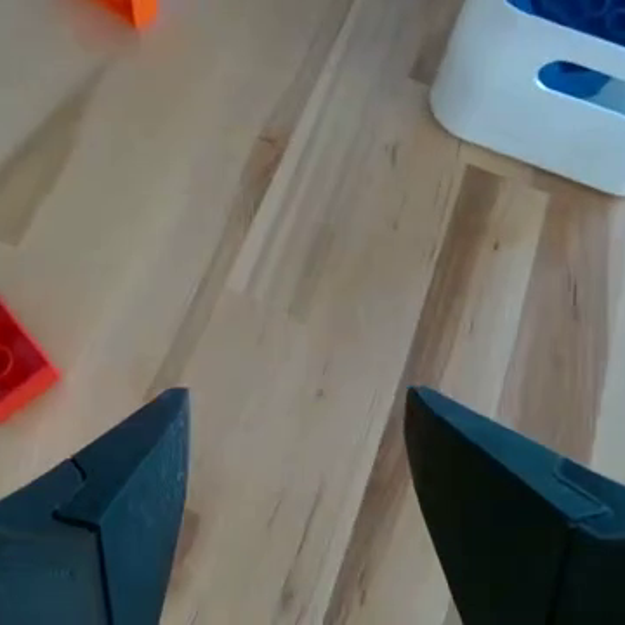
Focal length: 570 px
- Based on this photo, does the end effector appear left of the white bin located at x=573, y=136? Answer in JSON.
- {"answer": true}
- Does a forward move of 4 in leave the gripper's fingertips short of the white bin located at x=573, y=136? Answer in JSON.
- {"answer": true}
